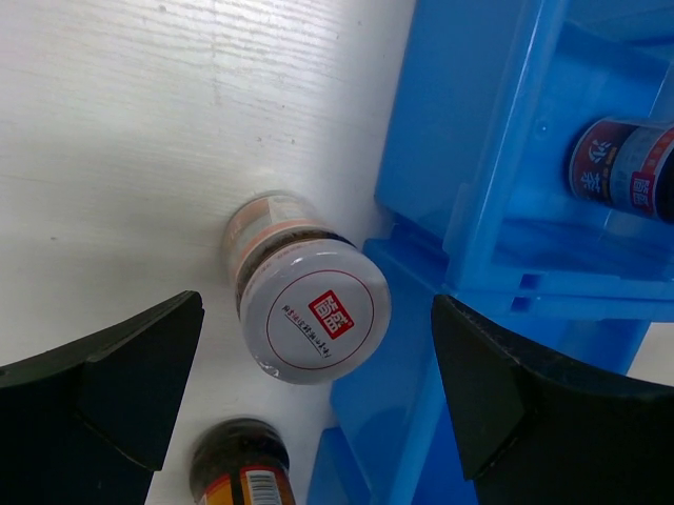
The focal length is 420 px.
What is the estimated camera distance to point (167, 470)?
27.9 centimetres

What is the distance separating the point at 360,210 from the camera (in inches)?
10.10

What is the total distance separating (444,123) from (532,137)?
12.8 centimetres

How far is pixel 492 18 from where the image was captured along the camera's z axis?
15.8 cm

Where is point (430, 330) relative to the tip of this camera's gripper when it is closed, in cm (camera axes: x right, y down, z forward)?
(4.7, 1.4, 2.2)

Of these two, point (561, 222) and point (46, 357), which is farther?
point (561, 222)

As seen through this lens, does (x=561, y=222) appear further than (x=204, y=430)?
Yes

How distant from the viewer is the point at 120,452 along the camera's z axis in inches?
3.74

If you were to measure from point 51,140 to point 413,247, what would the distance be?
19.1 cm

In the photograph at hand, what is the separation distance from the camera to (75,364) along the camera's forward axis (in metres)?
0.082

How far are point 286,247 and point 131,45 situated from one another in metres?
0.125

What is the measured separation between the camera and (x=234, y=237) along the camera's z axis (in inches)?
8.25

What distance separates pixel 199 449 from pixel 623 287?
26.3cm

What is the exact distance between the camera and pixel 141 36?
19.0cm

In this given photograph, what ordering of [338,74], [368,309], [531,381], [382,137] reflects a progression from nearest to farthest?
1. [531,381]
2. [368,309]
3. [338,74]
4. [382,137]

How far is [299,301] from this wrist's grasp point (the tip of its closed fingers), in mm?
10

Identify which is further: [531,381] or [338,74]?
[338,74]

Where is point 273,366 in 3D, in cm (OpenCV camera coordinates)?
(-2.2, 4.4, 16.3)

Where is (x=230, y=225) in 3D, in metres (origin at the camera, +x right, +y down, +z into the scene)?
(-0.054, -0.017, 0.227)

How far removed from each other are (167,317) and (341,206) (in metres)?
0.150

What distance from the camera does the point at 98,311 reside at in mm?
228

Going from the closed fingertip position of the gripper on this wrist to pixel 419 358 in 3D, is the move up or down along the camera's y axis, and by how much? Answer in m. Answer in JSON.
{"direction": "down", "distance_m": 0.027}

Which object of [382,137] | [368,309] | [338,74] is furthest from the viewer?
[382,137]

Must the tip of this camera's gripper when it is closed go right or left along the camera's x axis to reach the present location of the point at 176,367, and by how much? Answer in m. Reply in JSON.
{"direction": "left", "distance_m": 0.042}

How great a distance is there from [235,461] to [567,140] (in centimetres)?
30.6

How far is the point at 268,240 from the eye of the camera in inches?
6.78

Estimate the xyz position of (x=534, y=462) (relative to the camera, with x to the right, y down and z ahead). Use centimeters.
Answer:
(3.7, 3.7, 7.4)
